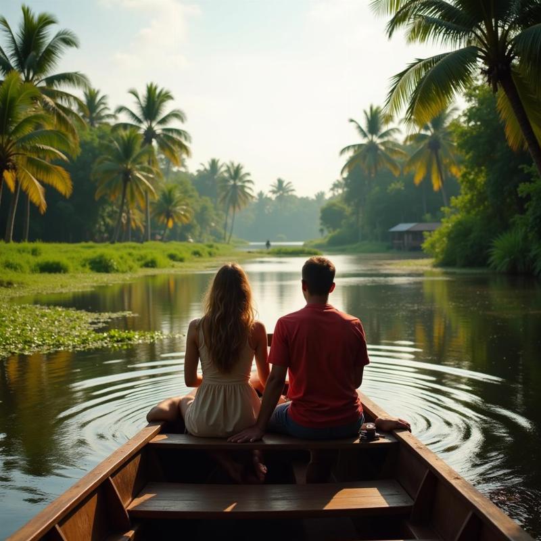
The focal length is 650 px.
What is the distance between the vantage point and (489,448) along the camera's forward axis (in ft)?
19.3

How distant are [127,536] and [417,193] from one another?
228ft

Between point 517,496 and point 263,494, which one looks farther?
point 517,496

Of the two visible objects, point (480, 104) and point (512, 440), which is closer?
point (512, 440)

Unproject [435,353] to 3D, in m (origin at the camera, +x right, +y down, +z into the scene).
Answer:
(2.71, 1.36, 10.61)

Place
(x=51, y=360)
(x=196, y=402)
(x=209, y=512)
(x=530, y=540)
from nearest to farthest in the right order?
(x=530, y=540), (x=209, y=512), (x=196, y=402), (x=51, y=360)

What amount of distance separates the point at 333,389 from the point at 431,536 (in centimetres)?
100

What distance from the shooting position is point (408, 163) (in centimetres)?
5000

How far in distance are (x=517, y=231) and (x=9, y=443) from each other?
25722mm

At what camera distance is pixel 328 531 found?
4016 mm

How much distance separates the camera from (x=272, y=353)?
408 centimetres

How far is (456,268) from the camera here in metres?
34.2

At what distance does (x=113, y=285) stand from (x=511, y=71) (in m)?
16.9

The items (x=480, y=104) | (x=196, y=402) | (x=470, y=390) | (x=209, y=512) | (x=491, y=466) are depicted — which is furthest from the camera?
(x=480, y=104)

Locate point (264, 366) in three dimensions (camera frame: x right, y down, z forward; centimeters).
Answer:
(-5, 67, 456)

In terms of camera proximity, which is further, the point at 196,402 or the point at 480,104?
the point at 480,104

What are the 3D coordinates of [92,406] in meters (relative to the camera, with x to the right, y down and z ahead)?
(-2.03, 1.55, 7.39)

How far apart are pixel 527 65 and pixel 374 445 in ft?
38.1

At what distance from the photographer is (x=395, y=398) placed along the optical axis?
307 inches

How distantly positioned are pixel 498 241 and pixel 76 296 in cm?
1869

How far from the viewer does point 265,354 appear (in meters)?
4.48

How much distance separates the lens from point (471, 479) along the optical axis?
5078 mm

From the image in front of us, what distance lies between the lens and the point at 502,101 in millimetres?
15578
